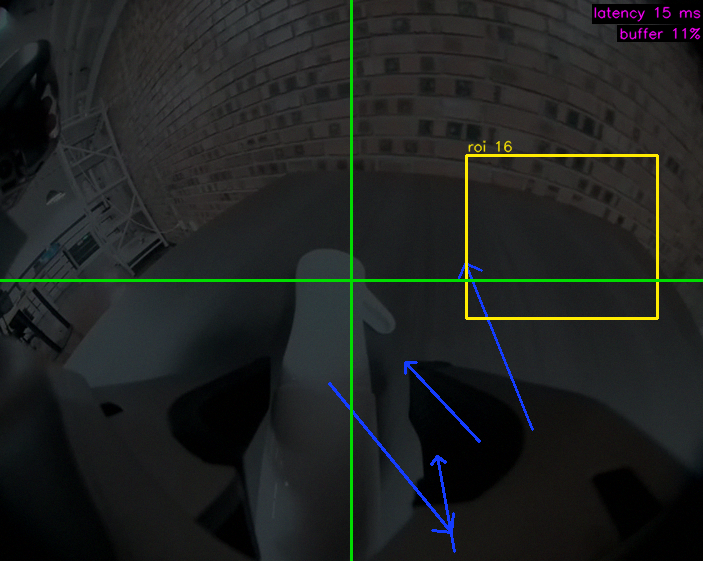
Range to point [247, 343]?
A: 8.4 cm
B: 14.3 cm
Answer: B
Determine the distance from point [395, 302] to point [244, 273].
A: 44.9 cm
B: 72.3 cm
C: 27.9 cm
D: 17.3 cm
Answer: D
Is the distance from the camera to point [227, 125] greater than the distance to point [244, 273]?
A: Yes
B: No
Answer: A
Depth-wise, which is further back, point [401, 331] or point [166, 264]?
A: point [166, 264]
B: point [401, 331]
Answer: A
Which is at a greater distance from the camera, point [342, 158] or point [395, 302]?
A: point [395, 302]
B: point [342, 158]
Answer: B
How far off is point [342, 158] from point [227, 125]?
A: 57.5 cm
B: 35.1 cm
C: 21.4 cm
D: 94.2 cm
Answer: A
